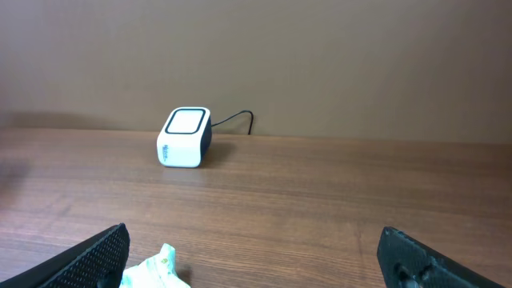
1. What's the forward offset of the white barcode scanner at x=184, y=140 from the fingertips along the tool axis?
37.7 centimetres forward.
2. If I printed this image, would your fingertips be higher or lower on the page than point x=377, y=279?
In the image, the fingertips appear higher than point x=377, y=279.
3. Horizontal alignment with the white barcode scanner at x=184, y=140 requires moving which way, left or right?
Left, judging by the image.
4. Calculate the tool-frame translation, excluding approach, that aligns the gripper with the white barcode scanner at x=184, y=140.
Move 13.4 centimetres left and 12.8 centimetres down.
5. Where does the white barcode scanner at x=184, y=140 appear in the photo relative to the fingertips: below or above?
The white barcode scanner at x=184, y=140 appears above the fingertips in the photo.
